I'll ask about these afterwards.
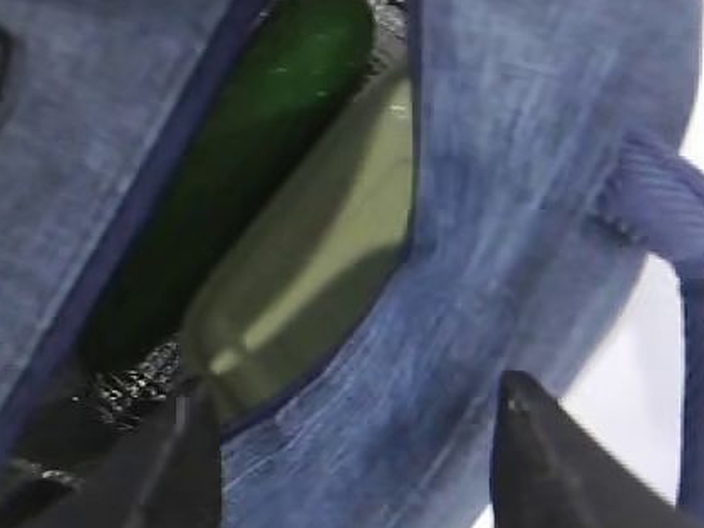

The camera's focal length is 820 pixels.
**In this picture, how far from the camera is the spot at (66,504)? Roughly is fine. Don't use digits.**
nine centimetres

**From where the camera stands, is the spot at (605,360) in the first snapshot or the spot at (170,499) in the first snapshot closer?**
the spot at (170,499) in the first snapshot

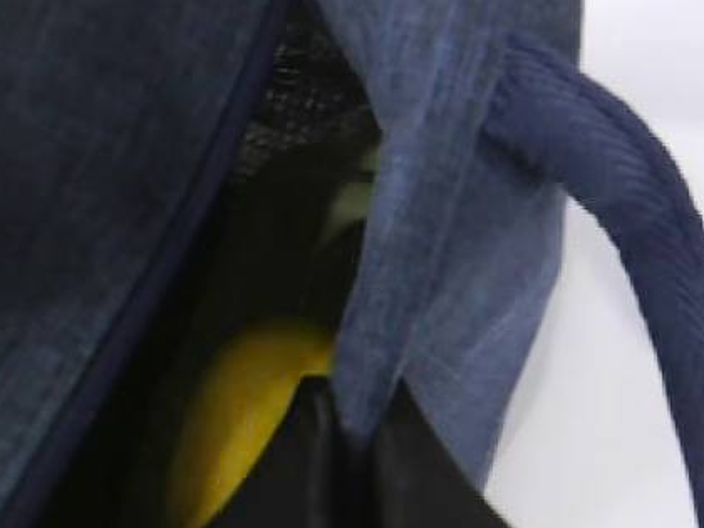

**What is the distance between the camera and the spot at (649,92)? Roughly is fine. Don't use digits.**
thirty centimetres

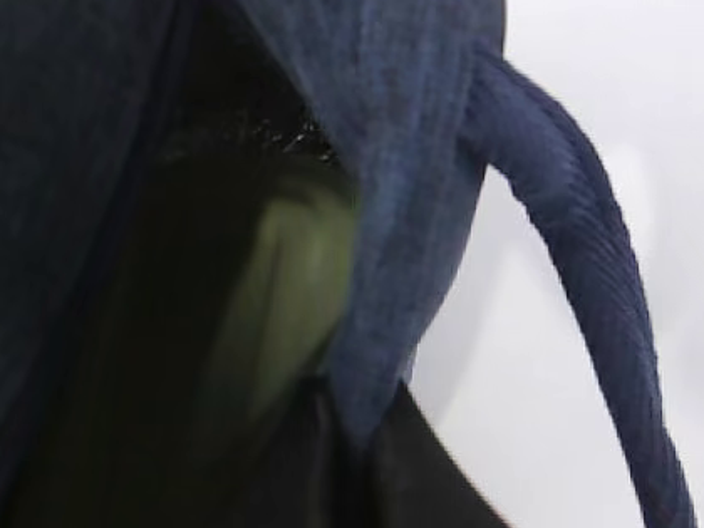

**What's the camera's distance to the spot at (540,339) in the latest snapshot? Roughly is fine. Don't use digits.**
thirty centimetres

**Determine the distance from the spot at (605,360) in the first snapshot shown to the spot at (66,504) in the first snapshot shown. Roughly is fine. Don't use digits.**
twenty-five centimetres

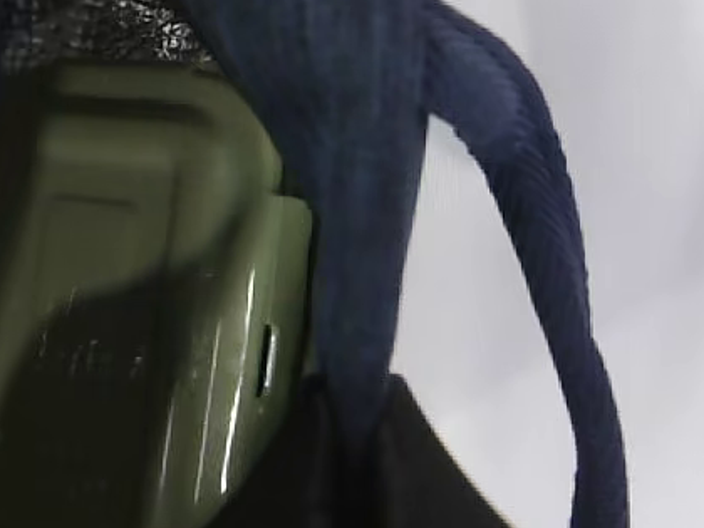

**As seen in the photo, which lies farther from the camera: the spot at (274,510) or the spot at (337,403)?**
the spot at (337,403)

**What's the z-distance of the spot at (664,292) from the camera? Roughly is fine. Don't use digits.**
thirty-two centimetres

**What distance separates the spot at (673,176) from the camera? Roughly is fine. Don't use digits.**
thirty-one centimetres

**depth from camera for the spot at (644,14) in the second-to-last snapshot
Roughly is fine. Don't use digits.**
thirty-four centimetres

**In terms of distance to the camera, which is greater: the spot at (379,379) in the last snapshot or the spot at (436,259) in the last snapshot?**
the spot at (436,259) in the last snapshot

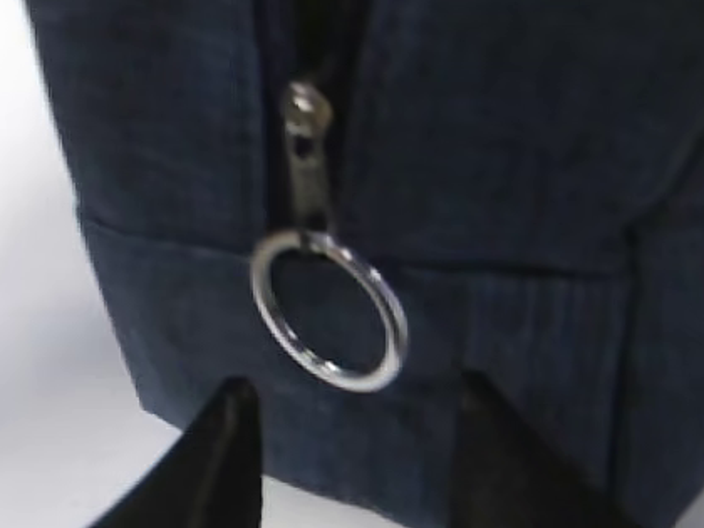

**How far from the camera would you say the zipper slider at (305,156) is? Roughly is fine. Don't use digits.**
twelve centimetres

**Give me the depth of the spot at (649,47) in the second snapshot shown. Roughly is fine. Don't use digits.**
thirty centimetres

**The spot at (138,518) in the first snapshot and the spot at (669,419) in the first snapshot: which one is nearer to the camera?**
the spot at (138,518) in the first snapshot

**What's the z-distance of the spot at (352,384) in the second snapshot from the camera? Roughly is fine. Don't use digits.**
ten centimetres

